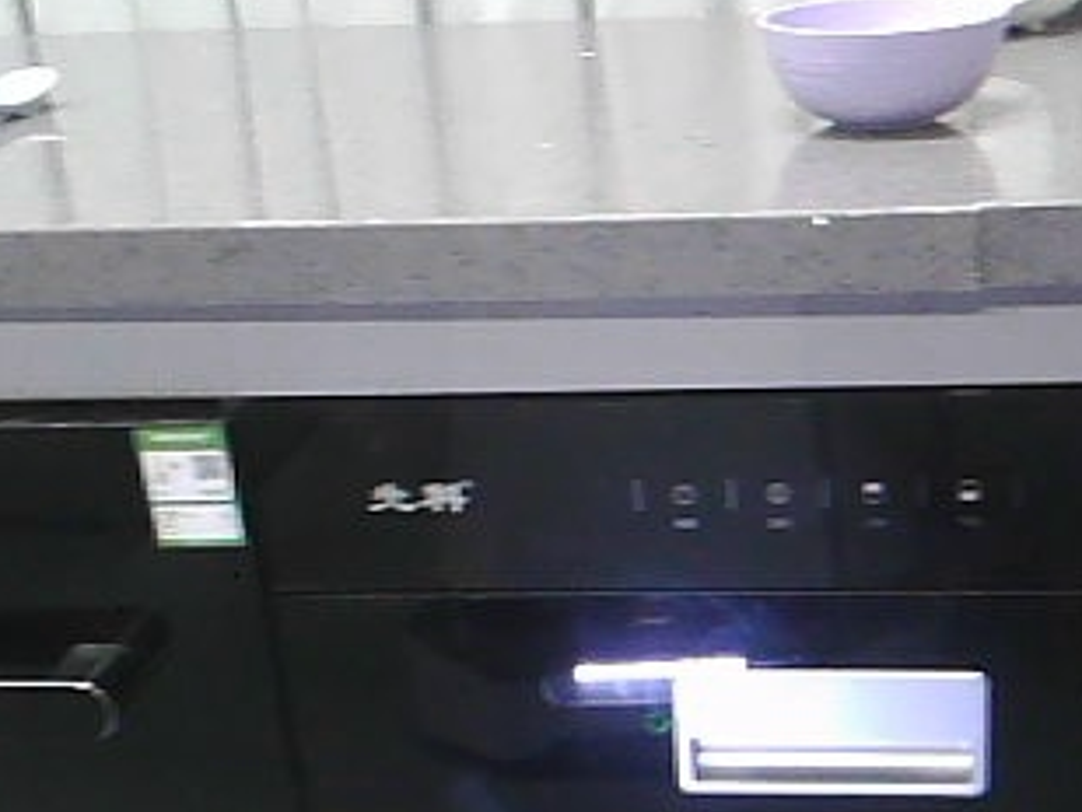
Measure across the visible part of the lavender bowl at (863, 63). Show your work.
True size ≈ 11.6 cm
Endpoints: (772, 63), (992, 63)
Size in the image = 992 - 772 = 220 px
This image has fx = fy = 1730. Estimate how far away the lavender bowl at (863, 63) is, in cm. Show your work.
Depth = focal length · true size / size in the image = 1730 · 11.6 / 220 = 91.2 cm
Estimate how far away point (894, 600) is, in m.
0.88
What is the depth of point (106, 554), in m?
0.90
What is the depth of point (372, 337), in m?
0.84
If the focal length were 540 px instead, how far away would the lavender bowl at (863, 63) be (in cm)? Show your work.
Depth = focal length · true size / size in the image = 540 · 11.6 / 220 = 28.5 cm
